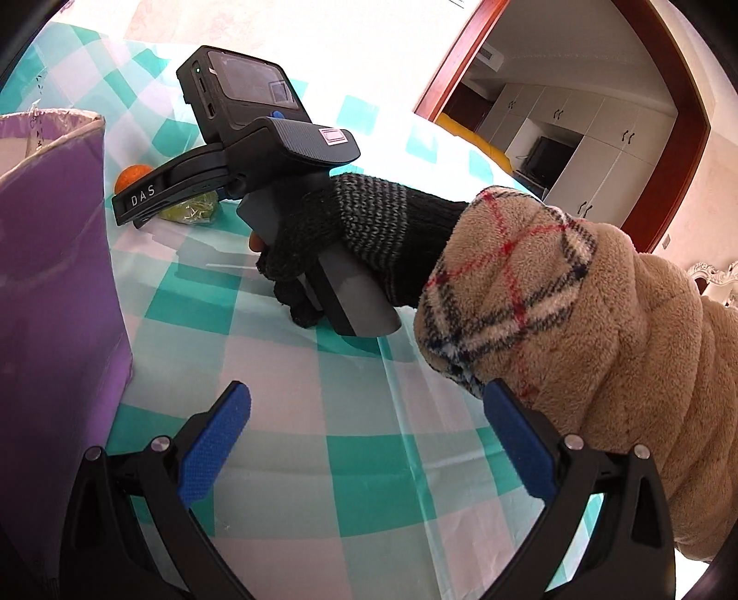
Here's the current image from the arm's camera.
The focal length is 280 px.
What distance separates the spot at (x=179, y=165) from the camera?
It's about 108mm away.

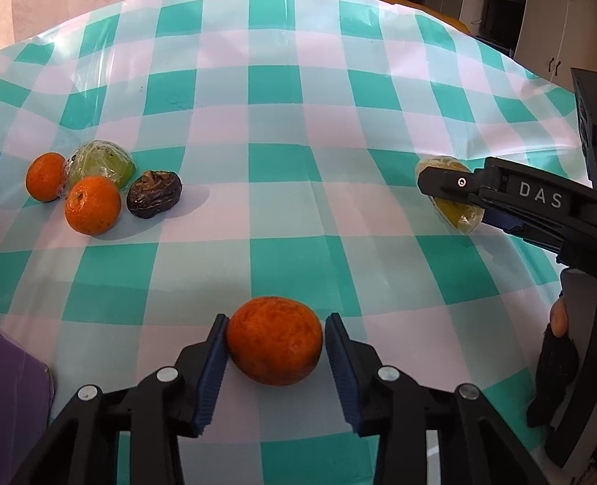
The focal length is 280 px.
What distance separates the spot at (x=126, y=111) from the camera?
It's about 239mm away.

